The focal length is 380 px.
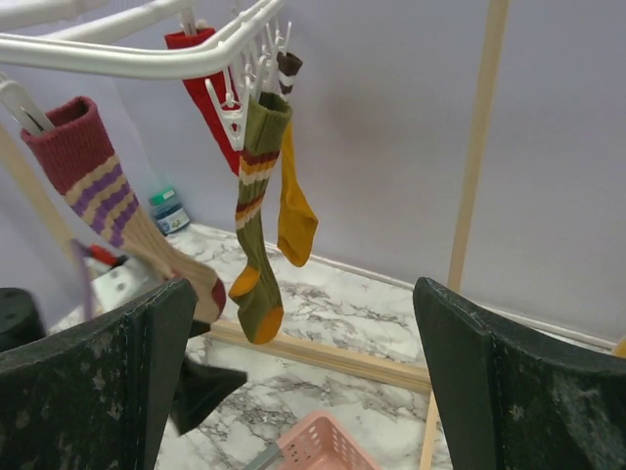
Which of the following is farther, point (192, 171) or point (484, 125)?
point (192, 171)

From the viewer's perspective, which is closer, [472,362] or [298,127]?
[472,362]

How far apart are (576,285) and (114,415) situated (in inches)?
23.86

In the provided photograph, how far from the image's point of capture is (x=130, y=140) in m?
0.814

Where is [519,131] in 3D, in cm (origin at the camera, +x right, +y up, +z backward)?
(23.8, 12.4, -44.5)

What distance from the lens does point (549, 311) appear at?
582mm

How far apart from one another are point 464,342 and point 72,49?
9.61 inches

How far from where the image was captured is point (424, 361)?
1.853 feet

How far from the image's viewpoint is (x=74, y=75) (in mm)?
688

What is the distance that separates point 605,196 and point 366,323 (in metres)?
0.370

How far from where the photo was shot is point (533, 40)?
0.385m

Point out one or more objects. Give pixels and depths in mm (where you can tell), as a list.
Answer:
- red sock [201,89]
- olive striped sock [256,225]: 386 mm
- maroon-and-purple striped sock [98,186]: 277 mm
- mustard sock [293,211]: 434 mm

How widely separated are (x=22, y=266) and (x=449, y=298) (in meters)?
0.800

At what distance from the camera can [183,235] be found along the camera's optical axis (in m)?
0.882

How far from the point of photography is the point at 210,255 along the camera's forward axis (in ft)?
2.667

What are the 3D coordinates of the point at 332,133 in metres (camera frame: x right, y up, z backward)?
(0.024, 0.155, -0.572)

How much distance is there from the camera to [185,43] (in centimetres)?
46.3

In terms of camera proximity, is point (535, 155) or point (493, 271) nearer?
point (535, 155)
